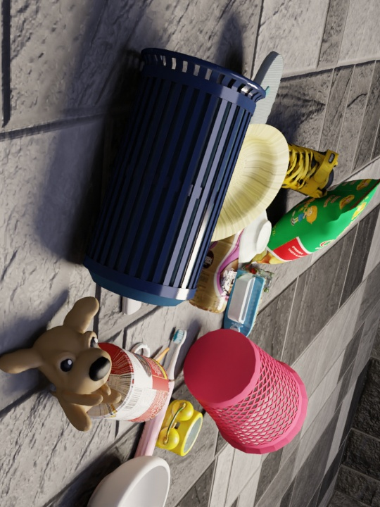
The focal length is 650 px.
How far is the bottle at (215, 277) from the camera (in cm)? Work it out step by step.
Edges: (241, 231), (212, 312)
True span ~ 13.3 cm
Apparent span = sqrt((241 - 212)**2 + (312 - 231)**2) = 86 px
Distance from the camera = focal length * true span / apparent span = 650 * 13.3 / 86 = 100.5 cm
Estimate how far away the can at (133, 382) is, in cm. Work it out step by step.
Edges: (116, 345), (104, 419)
True span ~ 9.2 cm
Apparent span = sqrt((116 - 104)**2 + (419 - 345)**2) = 75 px
Distance from the camera = focal length * true span / apparent span = 650 * 9.2 / 75 = 79.7 cm
